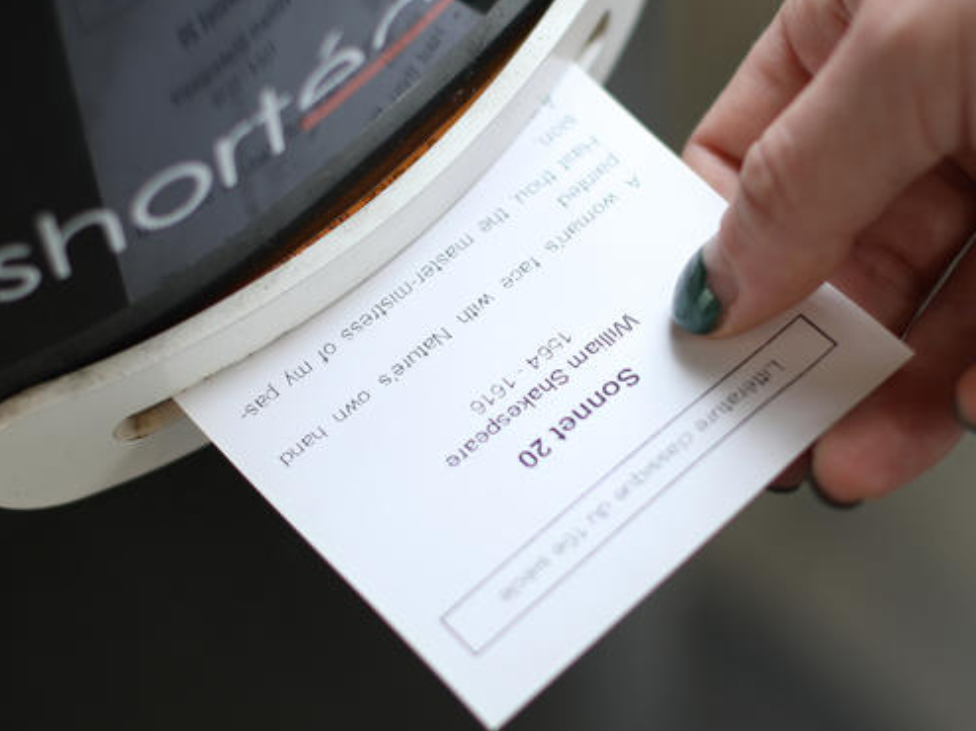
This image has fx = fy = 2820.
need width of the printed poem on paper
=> ~8.3 cm
